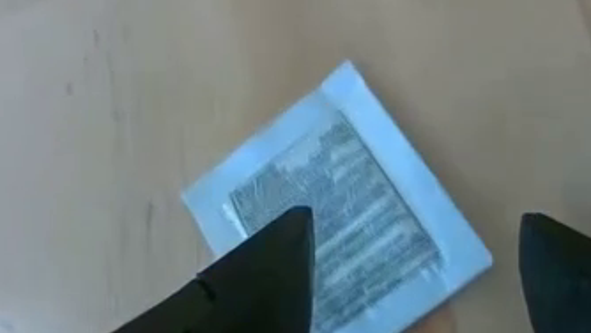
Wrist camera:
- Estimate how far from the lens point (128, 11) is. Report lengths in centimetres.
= 16.9
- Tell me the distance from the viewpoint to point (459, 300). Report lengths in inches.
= 4.6
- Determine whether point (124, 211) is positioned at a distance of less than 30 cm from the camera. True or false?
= true
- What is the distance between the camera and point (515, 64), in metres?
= 0.119
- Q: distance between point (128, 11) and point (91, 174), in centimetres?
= 4.7
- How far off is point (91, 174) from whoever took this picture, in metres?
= 0.164
